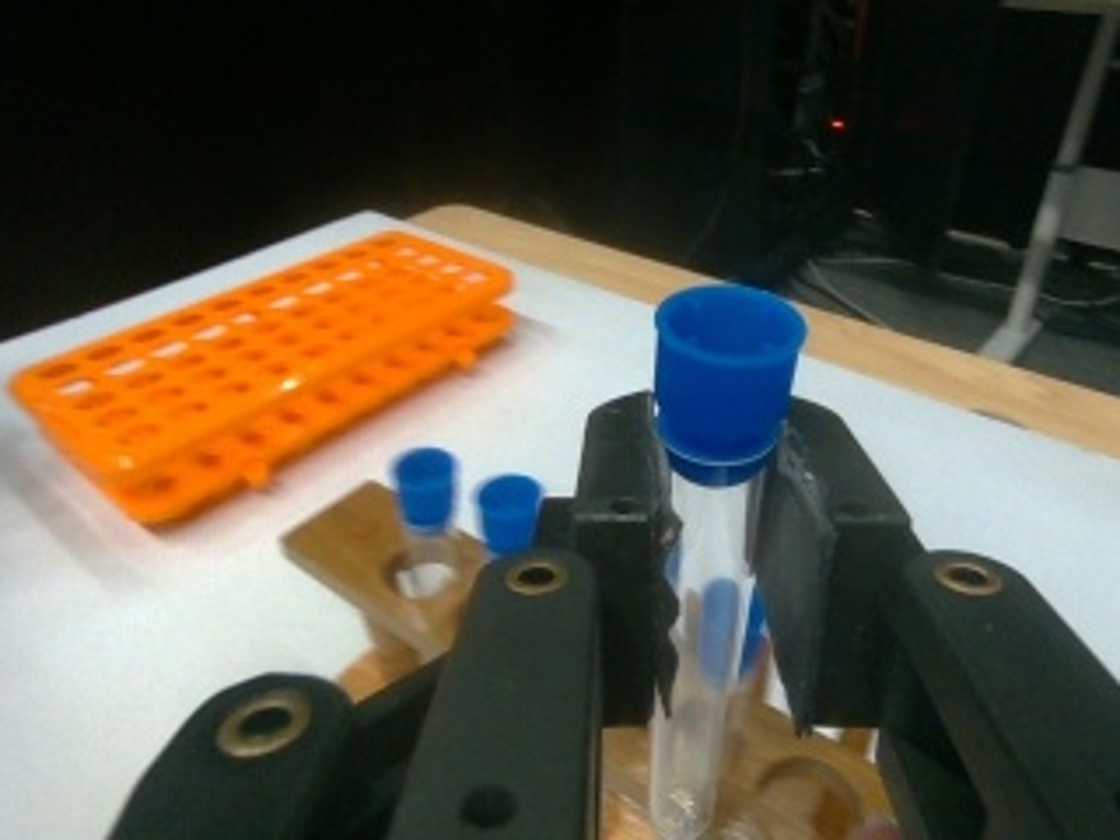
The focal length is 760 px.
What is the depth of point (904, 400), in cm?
43.0
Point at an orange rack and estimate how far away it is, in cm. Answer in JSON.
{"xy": [176, 407], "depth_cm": 35.4}
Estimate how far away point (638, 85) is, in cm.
152.4
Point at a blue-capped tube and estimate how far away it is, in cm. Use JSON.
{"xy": [729, 327], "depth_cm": 7.3}
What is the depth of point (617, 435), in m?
0.082
